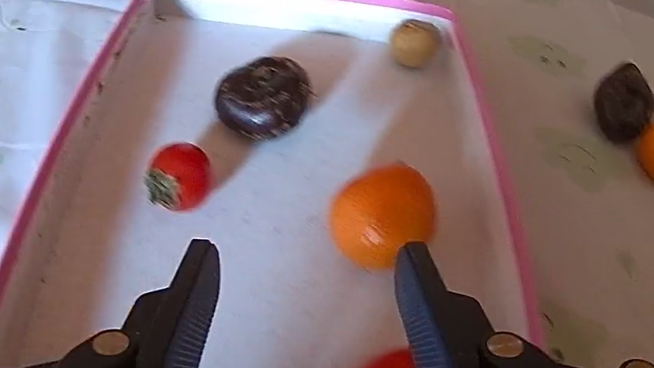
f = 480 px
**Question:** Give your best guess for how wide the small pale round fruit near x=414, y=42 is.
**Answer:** Something like 1.1 in.

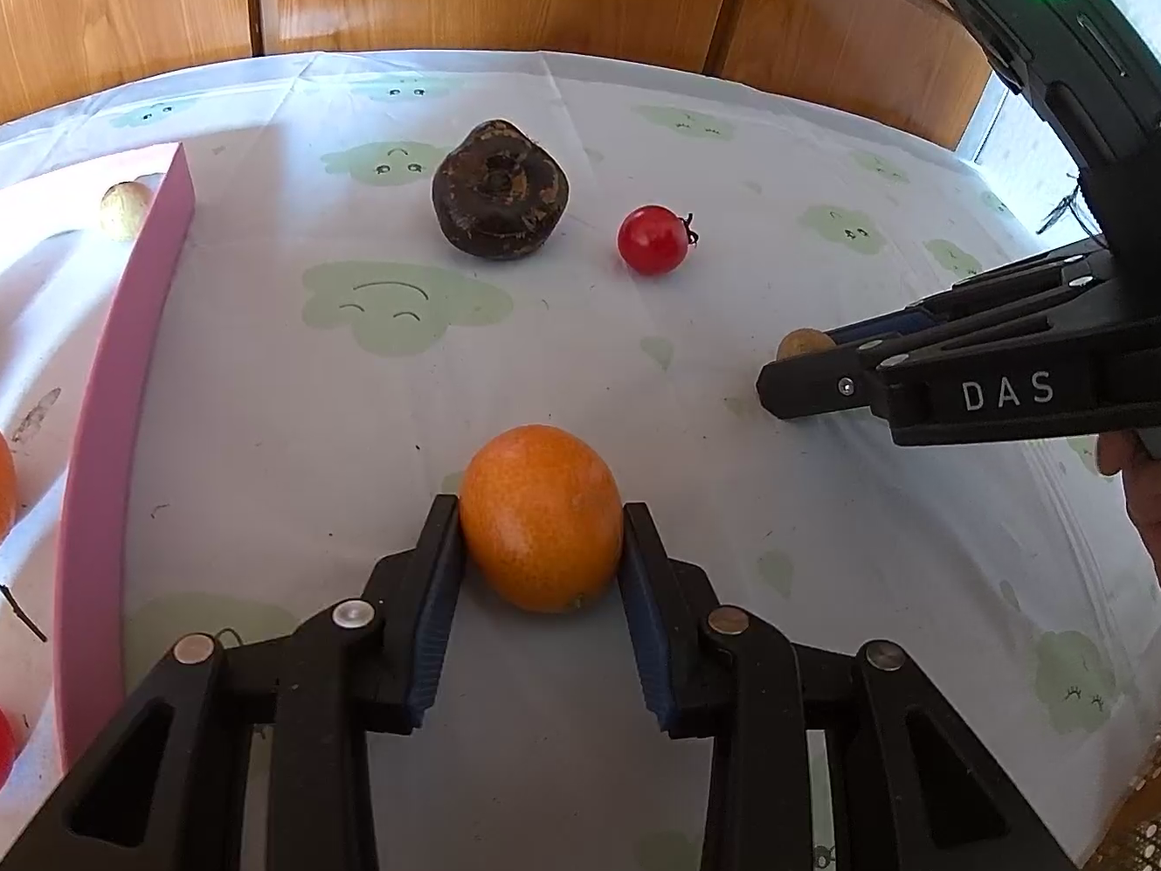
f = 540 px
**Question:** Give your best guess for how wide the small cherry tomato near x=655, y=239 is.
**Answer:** Something like 1.0 in.

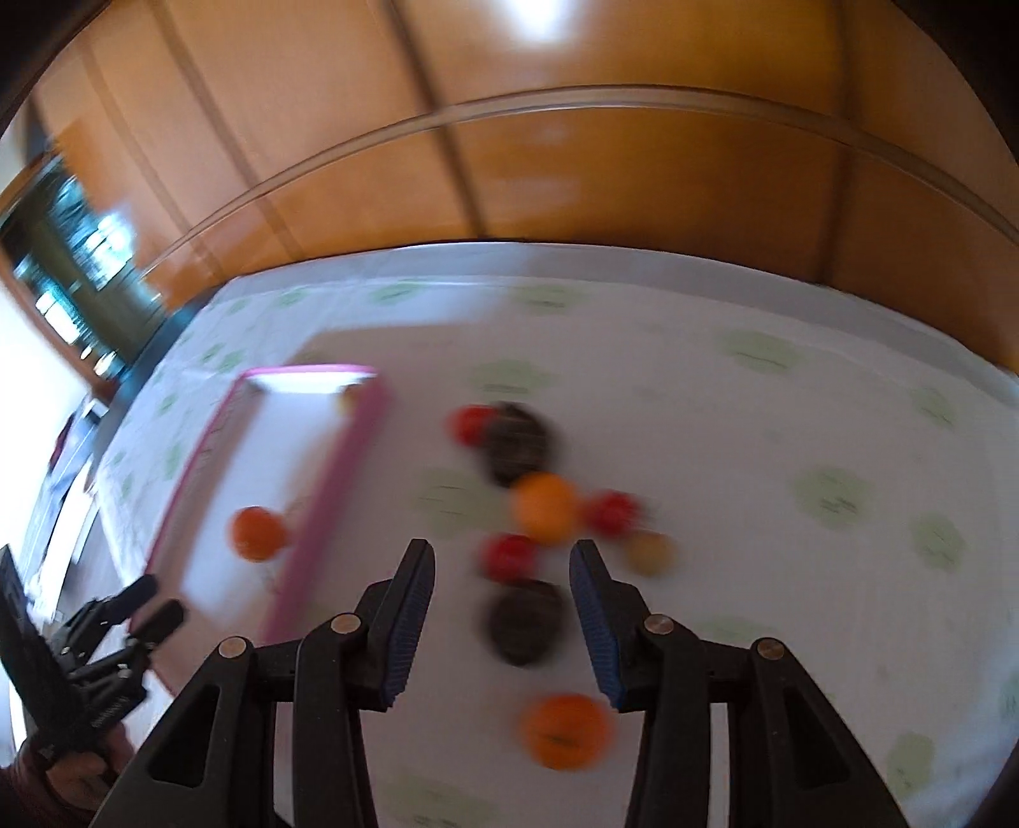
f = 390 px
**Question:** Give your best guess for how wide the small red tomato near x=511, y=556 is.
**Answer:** Something like 1.1 in.

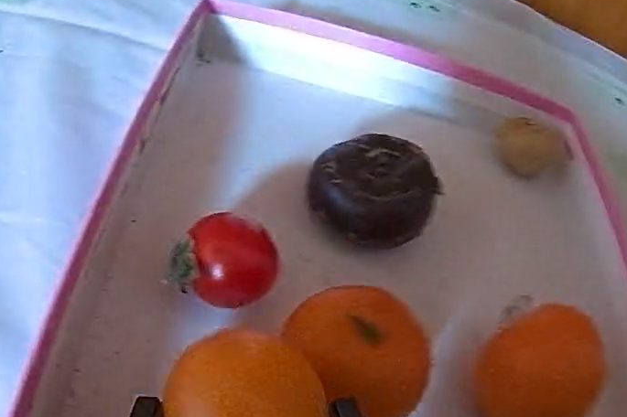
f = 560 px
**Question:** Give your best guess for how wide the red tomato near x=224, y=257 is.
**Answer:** Something like 1.1 in.

